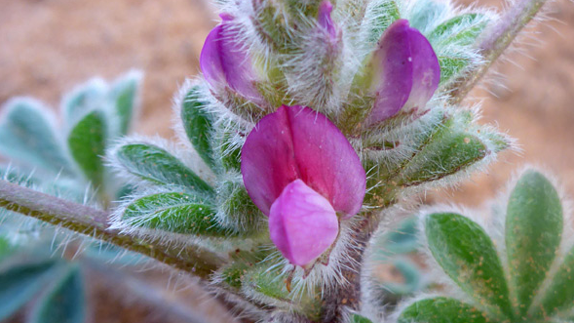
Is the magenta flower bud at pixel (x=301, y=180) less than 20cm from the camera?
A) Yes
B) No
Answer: A)
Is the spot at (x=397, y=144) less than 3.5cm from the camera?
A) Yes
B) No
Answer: B)
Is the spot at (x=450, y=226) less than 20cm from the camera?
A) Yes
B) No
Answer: A)
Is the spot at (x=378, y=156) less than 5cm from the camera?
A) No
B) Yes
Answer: A)
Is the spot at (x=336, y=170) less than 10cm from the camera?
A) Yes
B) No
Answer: A)
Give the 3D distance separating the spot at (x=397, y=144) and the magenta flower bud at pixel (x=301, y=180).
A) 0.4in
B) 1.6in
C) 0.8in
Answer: A)
